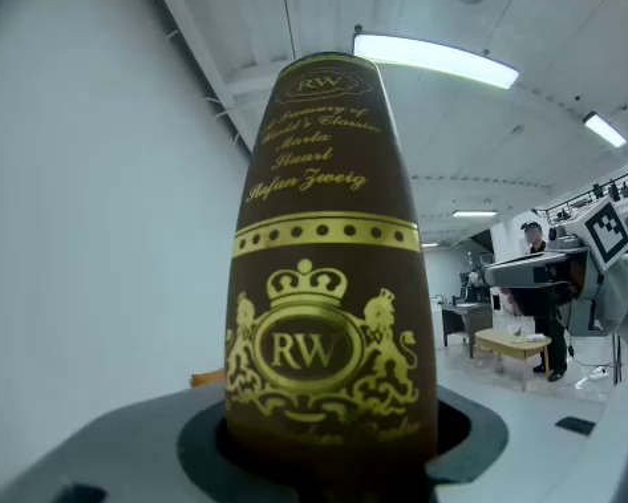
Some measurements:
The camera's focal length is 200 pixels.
**Question:** Checking: how far is the spot at pixel <486, 149> from the spot at pixel <198, 242>, in m? Reply in plain English.
**Answer:** I'd say 3.44 m.

**Question:** Which of the spot at pixel <320, 165> and the spot at pixel <502, 153> is at the greater distance from the camera? Reply in plain English.
**Answer:** The spot at pixel <502, 153>, it's more distant.

**Question:** i need the depth for the spot at pixel <198, 242>
Use m. Reply in plain English.
**Answer:** It's about 1.27 m away.

**Question:** i need the depth for the spot at pixel <436, 114>
Use m. Reply in plain English.
**Answer:** That's 1.69 m.

